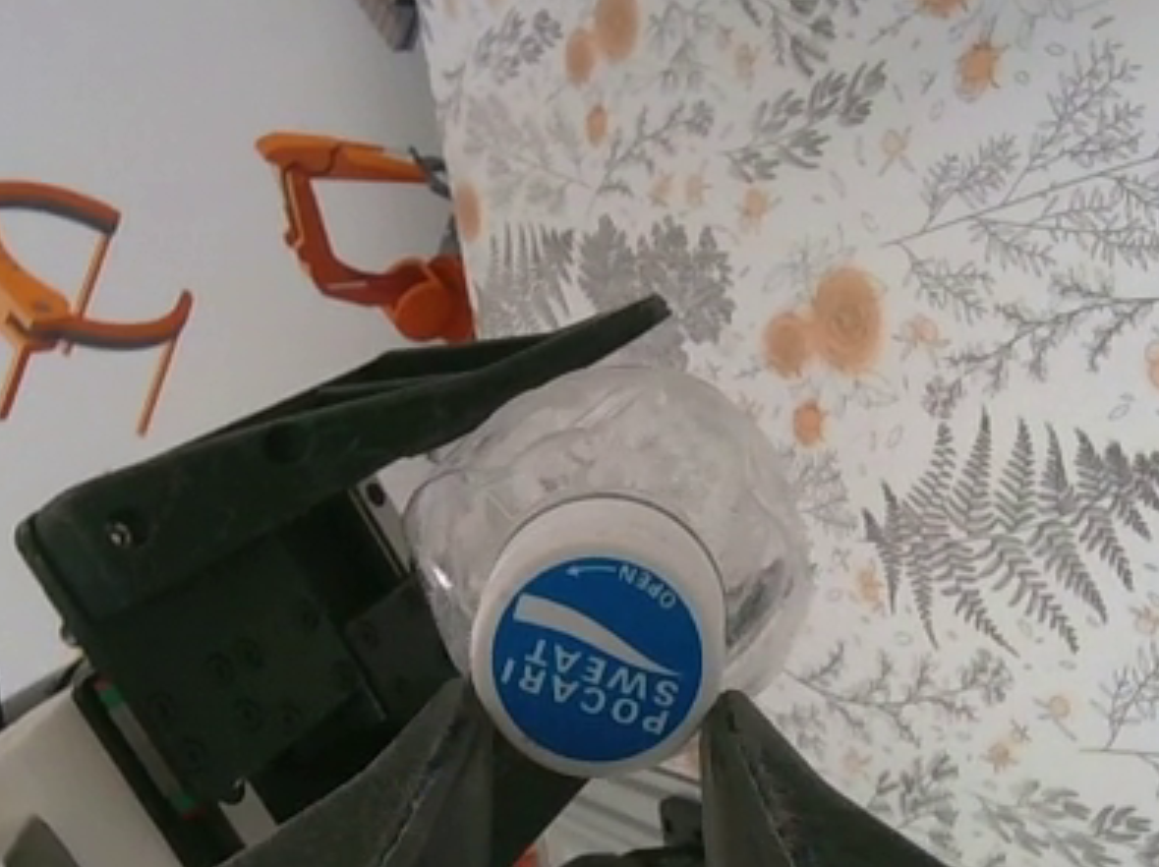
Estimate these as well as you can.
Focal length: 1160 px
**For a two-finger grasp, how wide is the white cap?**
1.2in

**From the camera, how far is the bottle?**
5.5in

